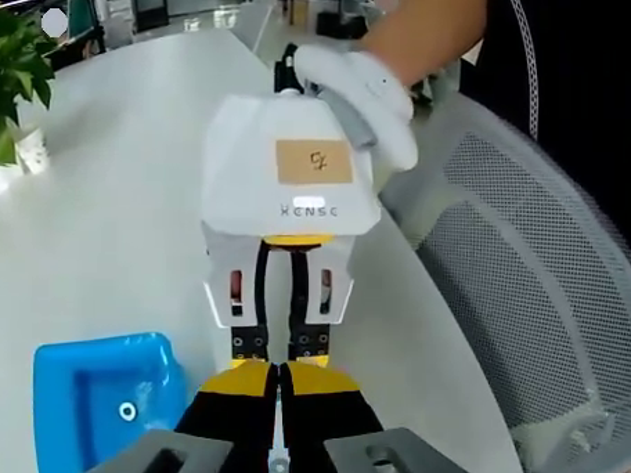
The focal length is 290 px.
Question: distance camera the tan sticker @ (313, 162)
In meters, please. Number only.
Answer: 0.096

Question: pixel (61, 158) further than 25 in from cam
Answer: no

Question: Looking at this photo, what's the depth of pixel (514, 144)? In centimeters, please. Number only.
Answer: 23.4

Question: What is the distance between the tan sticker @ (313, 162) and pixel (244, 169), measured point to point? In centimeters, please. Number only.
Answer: 2.4

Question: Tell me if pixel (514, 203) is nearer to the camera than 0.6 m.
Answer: yes

